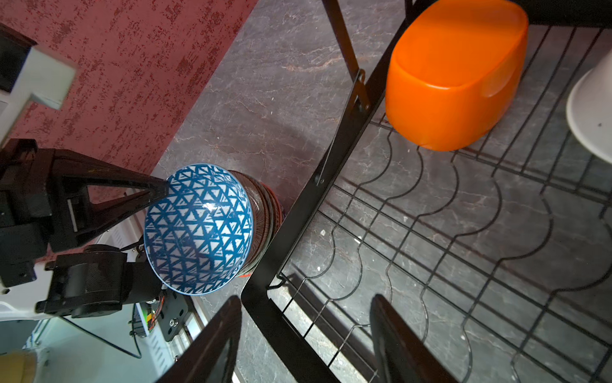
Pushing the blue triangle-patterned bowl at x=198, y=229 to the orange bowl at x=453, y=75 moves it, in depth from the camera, closer
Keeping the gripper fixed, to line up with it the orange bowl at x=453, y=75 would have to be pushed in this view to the left.
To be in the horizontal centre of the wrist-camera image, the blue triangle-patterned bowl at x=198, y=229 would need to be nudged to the right.
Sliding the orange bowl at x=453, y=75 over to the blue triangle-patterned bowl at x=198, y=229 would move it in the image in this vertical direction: down.
